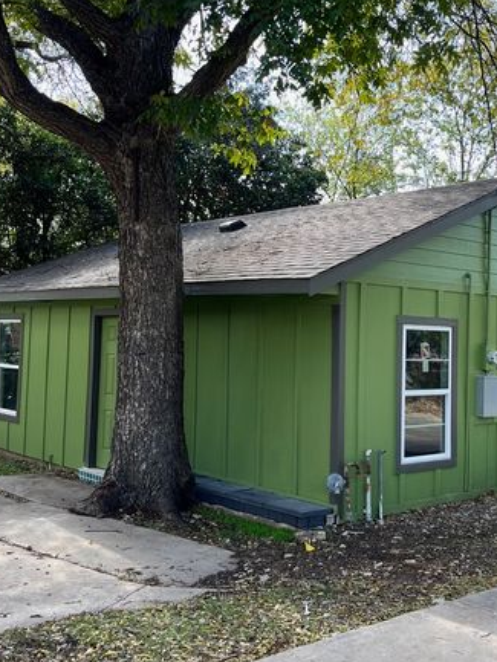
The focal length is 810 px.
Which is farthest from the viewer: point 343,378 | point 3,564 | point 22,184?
point 22,184

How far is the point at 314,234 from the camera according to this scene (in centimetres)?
975

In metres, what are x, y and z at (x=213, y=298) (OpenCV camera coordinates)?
(-0.41, -0.38, 9.66)

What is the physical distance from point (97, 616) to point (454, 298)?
5.76 meters

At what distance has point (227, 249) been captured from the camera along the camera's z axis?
10.6 metres

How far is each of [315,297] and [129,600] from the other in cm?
374

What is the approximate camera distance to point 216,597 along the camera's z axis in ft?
19.2

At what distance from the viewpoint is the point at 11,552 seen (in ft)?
23.2

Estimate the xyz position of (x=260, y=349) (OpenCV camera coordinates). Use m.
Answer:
(0.14, 0.20, 9.00)

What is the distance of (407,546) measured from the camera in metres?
7.31

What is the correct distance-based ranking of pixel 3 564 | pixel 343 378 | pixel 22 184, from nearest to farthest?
1. pixel 3 564
2. pixel 343 378
3. pixel 22 184

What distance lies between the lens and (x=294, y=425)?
853 cm

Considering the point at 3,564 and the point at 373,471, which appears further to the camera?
the point at 373,471

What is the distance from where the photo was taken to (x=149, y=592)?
19.4 feet

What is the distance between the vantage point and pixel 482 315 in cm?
980

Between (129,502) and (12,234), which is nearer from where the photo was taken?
(129,502)

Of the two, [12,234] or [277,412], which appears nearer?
[277,412]

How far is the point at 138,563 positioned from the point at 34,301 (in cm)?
668

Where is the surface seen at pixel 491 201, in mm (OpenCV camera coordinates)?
(2893, -1545, 9530)

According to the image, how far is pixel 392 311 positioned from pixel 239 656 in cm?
479

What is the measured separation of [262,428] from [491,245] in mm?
3703

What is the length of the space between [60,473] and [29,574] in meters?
5.21

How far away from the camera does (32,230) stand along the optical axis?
669 inches
